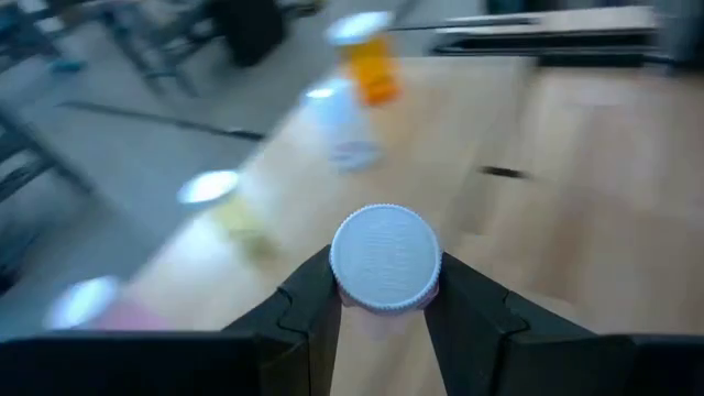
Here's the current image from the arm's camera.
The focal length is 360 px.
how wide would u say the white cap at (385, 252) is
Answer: about 0.026 metres
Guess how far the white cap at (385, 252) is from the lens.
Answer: about 0.085 metres
